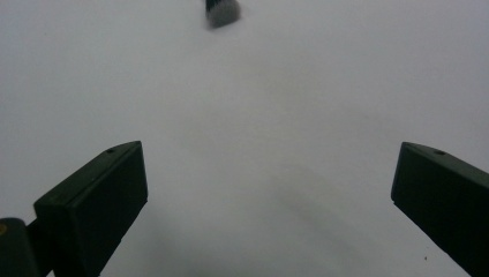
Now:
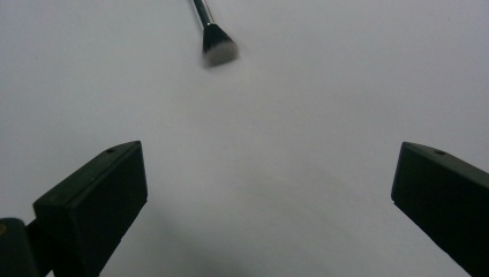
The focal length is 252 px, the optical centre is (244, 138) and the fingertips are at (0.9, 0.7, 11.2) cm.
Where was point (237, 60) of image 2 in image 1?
[239, 21]
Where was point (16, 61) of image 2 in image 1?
[26, 37]
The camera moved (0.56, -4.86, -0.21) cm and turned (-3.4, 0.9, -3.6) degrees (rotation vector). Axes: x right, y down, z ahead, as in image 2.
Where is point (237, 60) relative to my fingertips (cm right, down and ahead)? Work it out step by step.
Same point in image 1: (239, 21)
Lens distortion: small
With the camera's turn undone = (239, 21) rotated by (3.4, -0.9, 3.6) degrees = (243, 2)
Disparity in y = 2 - 60 = -58 px
Pixels from centre = 2 - 138 = -136 px
Depth = (focal length * move down - pixels from centre * move ahead) / disparity = (252 * (-4.86) - (-136) * (-0.21)) / (-58) = (-1224.72 - 28.56) / (-58) = -1253.28 / (-58) = 21.6 cm
Right of the camera = (x - centre x) * depth / focal length = (237 - 244) * 21.6 / 252 = -0.6 cm
Down from the camera = (y - centre y) * depth / focal length = (60 - 138) * 21.6 / 252 = -6.7 cm
Offset = (right, down, depth) - fingertips = (-0.6, -6.7, 21.6) - (0.9, 0.7, 11.2) = (-1.5, -7.4, 10.4) cm
Is that point where the fingertips would close? no
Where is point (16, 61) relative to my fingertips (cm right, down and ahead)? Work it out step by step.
Same point in image 1: (26, 37)
Lens distortion: small
With the camera's turn undone = (26, 37) rotated by (3.4, -0.9, 3.6) degrees = (20, 3)
Disparity in y = 3 - 61 = -58 px
Pixels from centre = 3 - 138 = -135 px
Depth = (focal length * move down - pixels from centre * move ahead) / disparity = (252 * (-4.86) - (-135) * (-0.21)) / (-58) = (-1224.72 - 28.35) / (-58) = -1253.07 / (-58) = 21.6 cm
Right of the camera ≈ -19.7 cm
Down from the camera ≈ -6.6 cm
Offset = (right, down, depth) - fingertips = (-19.7, -6.6, 21.6) - (0.9, 0.7, 11.2) = (-20.6, -7.3, 10.4) cm
Is that point where the fingertips would close? no
